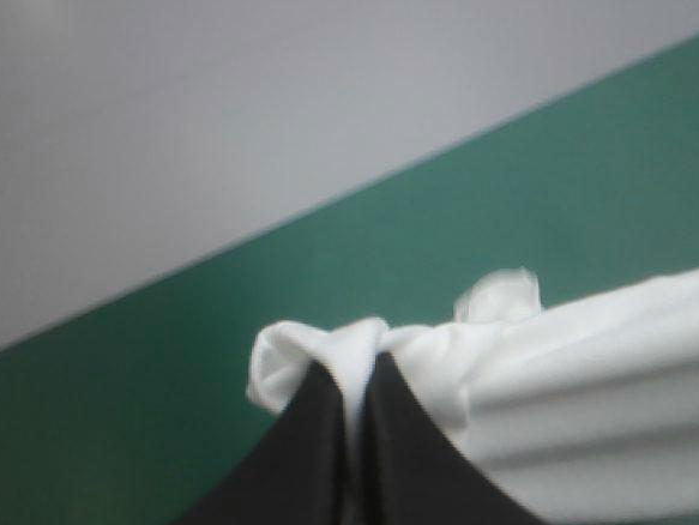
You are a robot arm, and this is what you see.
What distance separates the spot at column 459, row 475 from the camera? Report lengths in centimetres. Roughly 7.6cm
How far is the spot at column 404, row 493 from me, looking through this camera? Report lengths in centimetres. Roughly 7.2cm
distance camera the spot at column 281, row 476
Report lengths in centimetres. Roughly 7.6cm
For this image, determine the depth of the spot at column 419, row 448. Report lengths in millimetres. Roughly 83mm
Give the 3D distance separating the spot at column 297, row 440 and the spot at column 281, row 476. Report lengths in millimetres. Roughly 9mm
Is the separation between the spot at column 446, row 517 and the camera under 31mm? Nope
